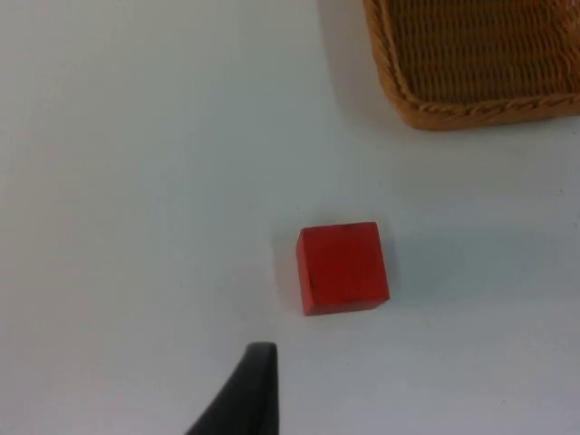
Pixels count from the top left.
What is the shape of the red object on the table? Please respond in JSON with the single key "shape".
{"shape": "cube"}
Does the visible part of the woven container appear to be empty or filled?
The visible part of the woven container appears to be empty.
need distance the basket seen at [471, 109] to the spot at [188, 285]
Measure in metres.
0.219
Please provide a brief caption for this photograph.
Tabletop scene viewed from above
From where the camera stands, is the spot at [409, 64] or the basket seen at [471, 109] closer?
basket seen at [471, 109]
Distance from the spot at [284, 31] to the red cube seen at [343, 268]? Measure in metres.
0.214
Let me know the depth of the red cube seen at [343, 268]. Measure in metres.
0.335
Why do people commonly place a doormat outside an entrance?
A doormat allows people to wipe dirt and moisture from their shoes before entering.
